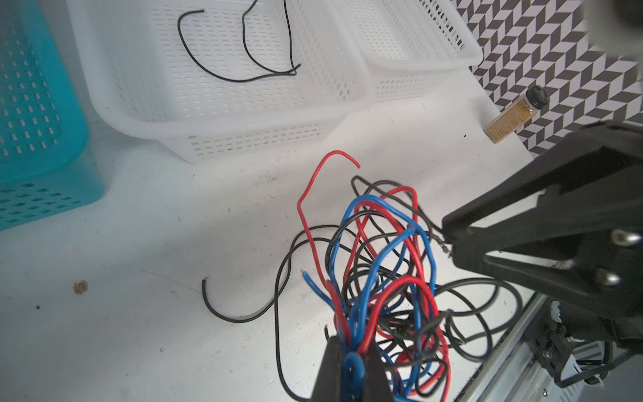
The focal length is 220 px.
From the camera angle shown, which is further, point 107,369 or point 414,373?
point 107,369

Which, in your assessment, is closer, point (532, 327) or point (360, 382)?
point (360, 382)

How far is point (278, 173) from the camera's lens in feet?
1.043

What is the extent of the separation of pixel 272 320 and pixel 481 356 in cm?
28.8

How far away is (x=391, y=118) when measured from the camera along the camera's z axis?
0.426m

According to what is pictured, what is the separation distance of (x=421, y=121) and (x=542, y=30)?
0.335 meters

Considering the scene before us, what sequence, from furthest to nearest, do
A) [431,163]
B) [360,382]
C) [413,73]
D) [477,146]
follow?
1. [477,146]
2. [431,163]
3. [413,73]
4. [360,382]

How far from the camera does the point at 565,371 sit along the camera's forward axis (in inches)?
13.55

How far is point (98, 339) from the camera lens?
0.670ft

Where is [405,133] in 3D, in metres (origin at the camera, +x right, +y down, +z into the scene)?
(0.113, -0.152, 0.424)

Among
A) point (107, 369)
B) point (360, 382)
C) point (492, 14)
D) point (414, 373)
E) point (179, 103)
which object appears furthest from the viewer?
point (492, 14)

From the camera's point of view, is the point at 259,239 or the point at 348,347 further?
the point at 259,239

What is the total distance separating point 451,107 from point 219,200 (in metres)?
0.498

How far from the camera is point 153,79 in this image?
29.4 centimetres

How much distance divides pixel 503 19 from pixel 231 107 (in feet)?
2.091

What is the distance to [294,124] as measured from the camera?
0.790 feet

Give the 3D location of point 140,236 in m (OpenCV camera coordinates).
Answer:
(-0.220, 0.017, 0.241)

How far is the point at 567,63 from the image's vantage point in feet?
1.553

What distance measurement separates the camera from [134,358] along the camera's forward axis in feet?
0.681

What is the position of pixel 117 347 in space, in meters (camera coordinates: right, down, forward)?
(-0.210, 0.109, 0.206)

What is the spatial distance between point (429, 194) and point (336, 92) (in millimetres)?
217

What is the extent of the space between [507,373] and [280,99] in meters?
0.503

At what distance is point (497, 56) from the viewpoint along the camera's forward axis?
0.559m
